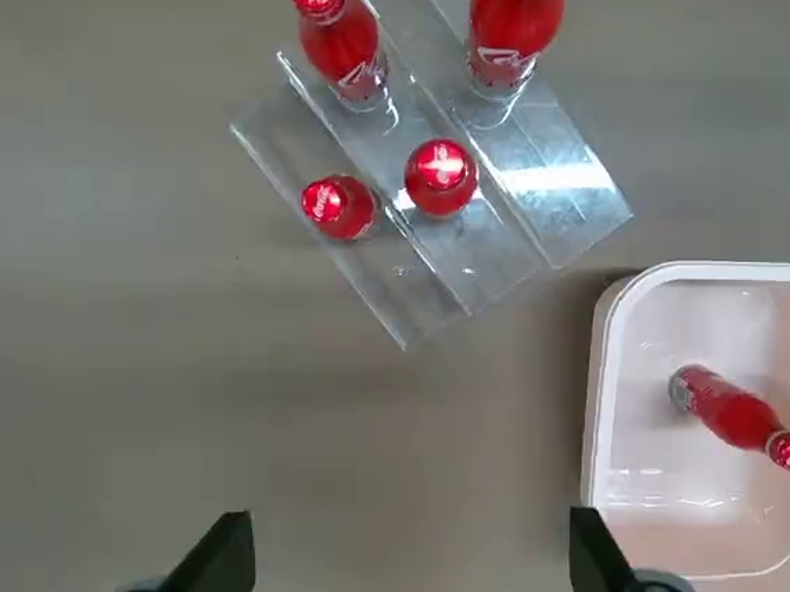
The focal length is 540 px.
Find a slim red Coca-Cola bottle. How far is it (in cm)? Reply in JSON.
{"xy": [516, 24], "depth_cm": 27.9}
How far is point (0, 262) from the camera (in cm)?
56.8
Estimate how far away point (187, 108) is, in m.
0.541
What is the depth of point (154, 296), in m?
0.576
